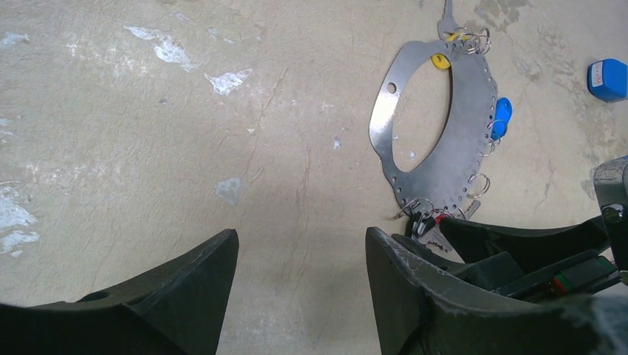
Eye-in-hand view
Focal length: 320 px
Looking through the camera, pixel (298, 252) is about 22 centimetres away.
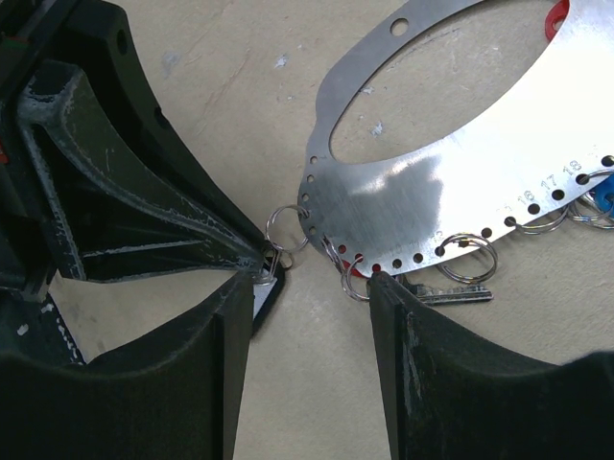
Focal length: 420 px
Looking through the camera, pixel (336, 66) is about 21 centimetres away.
